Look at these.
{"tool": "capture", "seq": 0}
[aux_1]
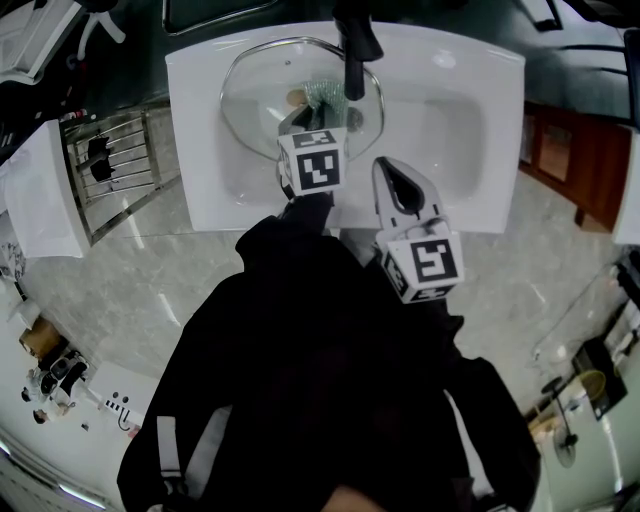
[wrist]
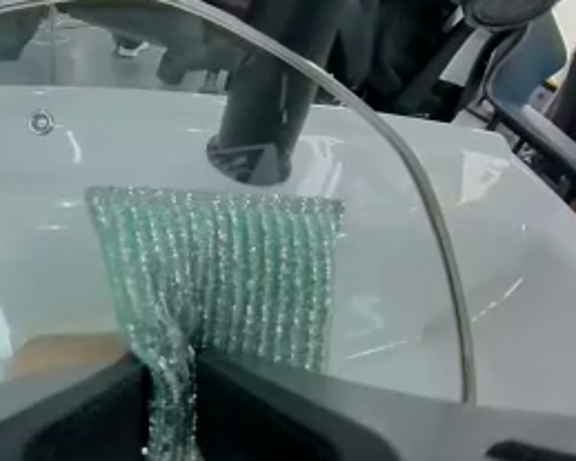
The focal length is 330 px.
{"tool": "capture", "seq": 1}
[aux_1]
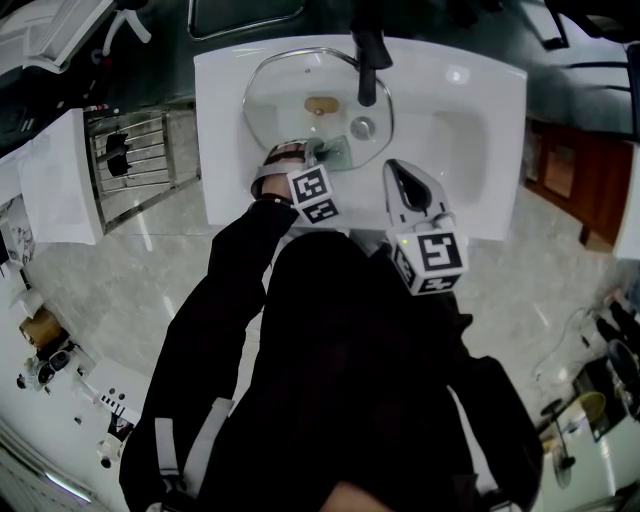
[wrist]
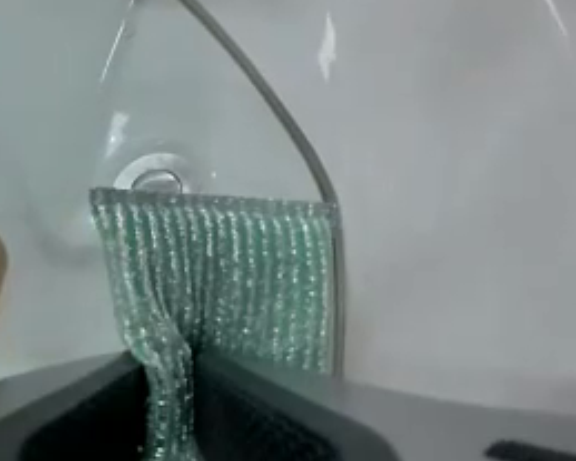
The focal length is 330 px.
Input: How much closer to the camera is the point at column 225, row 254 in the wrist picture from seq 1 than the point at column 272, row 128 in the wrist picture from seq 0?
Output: 0.038 m.
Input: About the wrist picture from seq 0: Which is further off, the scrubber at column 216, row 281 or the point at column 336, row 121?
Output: The point at column 336, row 121.
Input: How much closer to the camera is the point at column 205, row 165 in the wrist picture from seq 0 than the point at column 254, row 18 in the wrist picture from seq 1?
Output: 0.053 m.
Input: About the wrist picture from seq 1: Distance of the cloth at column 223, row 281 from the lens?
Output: 0.113 m.
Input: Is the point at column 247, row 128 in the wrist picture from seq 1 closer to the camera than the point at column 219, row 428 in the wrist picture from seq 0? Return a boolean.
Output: False
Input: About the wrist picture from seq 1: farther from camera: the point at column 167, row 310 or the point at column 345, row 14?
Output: The point at column 345, row 14.
